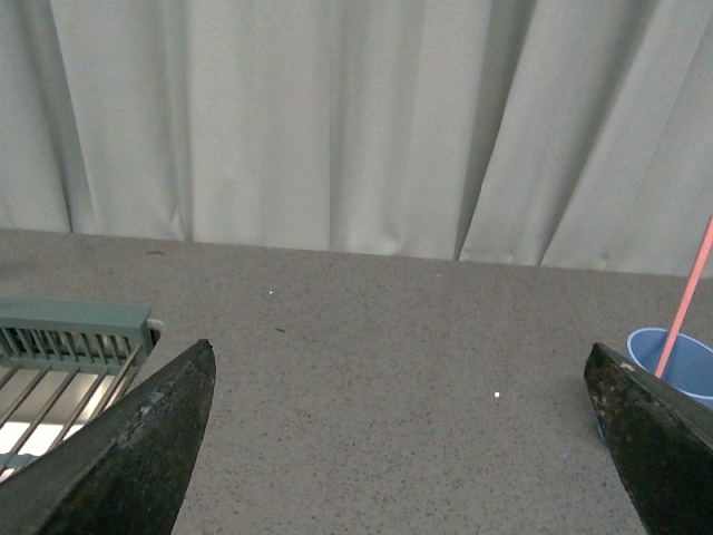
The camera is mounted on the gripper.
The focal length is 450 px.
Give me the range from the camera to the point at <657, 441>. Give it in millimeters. 77
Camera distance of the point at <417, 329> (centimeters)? 53.3
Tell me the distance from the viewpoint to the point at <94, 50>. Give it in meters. 0.525
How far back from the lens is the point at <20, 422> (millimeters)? 453
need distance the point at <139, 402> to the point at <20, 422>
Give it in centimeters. 50.5
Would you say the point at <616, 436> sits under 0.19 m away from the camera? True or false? True
